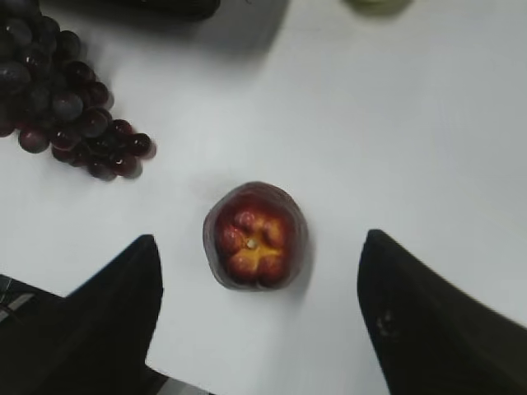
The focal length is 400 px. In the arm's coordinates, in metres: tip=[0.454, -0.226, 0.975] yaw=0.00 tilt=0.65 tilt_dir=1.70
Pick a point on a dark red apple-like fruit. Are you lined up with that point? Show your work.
Dark red apple-like fruit: at (255, 235)
Spot straight below the gripper: (277, 269)
Gap right in the image: about -0.011 m
Gap up in the image: about 0.019 m
Image right, in the arm's axes = (cos(yaw), sin(yaw)) = (cos(0.00), sin(0.00)) = (1.000, 0.000)
Image up, in the arm's axes = (-sin(yaw), cos(yaw)) = (0.000, 1.000)
Move = gap right * image right + gap up * image up = -0.011 * (1.000, 0.000) + 0.019 * (0.000, 1.000) = (-0.011, 0.019) m
Goal = tip + move = (0.454, -0.226) + (-0.011, 0.019) = (0.443, -0.207) m
Distance to move = sqrt((-0.011)^2 + 0.019^2) = 0.022 m
Lined up (within 0.02 m)? 0.022 >= 0.02, so no
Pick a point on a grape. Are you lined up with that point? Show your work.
Grape: at (62, 102)
Spot straight below the gripper: (277, 269)
Gap right in the image: about -0.127 m
Gap up in the image: about 0.101 m
Image right, in the arm's axes = (cos(yaw), sin(yaw)) = (cos(0.00), sin(0.00)) = (1.000, 0.000)
Image up, in the arm's axes = (-sin(yaw), cos(yaw)) = (0.000, 1.000)
Move = gap right * image right + gap up * image up = -0.127 * (1.000, 0.000) + 0.101 * (0.000, 1.000) = (-0.127, 0.101) m
Goal = tip + move = (0.454, -0.226) + (-0.127, 0.101) = (0.327, -0.125) m
Distance to move = sqrt((-0.127)^2 + 0.101^2) = 0.162 m
Lined up (within 0.02 m)? 0.162 >= 0.02, so no
